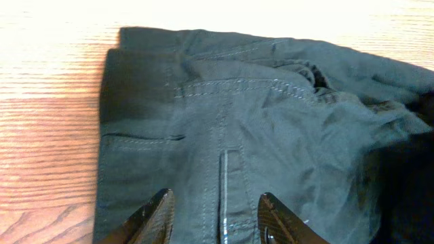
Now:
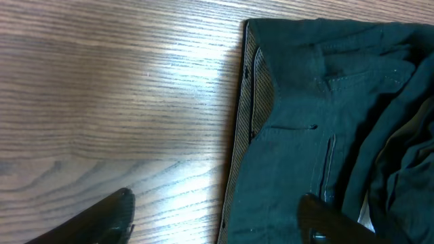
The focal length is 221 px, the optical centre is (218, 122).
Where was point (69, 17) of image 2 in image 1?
out of view
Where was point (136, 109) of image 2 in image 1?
[59, 154]
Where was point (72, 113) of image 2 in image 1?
out of view
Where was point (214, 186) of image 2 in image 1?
hidden
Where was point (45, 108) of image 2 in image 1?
out of view
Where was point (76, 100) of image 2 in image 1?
out of view
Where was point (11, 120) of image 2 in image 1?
out of view
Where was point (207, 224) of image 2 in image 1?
out of view
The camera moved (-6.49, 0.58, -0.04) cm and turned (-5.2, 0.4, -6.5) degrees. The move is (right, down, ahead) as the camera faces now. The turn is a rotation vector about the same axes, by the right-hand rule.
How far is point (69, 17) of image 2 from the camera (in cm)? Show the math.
In image 1: out of view, so can't triangulate
Estimated depth ~ 15.1 cm
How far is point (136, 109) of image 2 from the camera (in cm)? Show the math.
In image 1: (59, 154)
Lens distortion: small
Without the rotation = (59, 154) rotated by (5.2, -0.4, 6.5) degrees = (56, 116)
Parallax in x = 56 - 136 = -80 px
Pixels from centre = 56 - 218 = -162 px
Depth = (focal length * move right - pixels from centre * move ahead) / parallax = (221 * (-6.49) - (-162) * (-0.04)) / (-80) = (-1434.29 - 6.48) / (-80) = -1440.77 / (-80) = 18.0 cm
